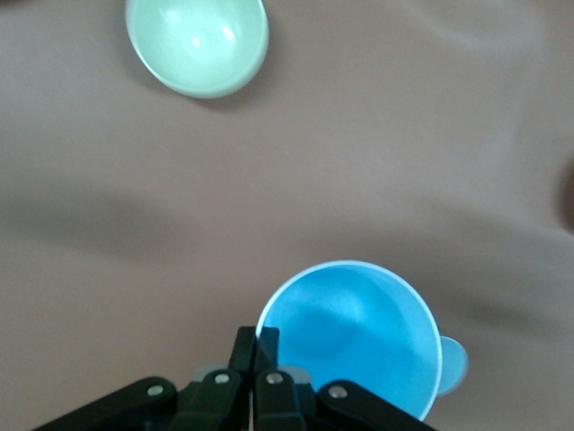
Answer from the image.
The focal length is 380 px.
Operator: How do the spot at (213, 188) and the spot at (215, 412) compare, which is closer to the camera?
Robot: The nearer one is the spot at (215, 412).
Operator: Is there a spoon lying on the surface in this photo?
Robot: No, there isn't.
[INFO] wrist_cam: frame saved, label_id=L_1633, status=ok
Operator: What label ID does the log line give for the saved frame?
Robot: The log line gives the label ID as L_1633.
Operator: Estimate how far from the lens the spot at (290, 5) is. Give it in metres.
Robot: The camera is 0.413 m from the spot at (290, 5).
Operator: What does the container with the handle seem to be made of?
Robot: It seems to be made of plastic.
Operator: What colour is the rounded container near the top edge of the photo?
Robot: Pale mint green.
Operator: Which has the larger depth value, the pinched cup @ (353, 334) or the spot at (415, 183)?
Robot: Looks like the spot at (415, 183).
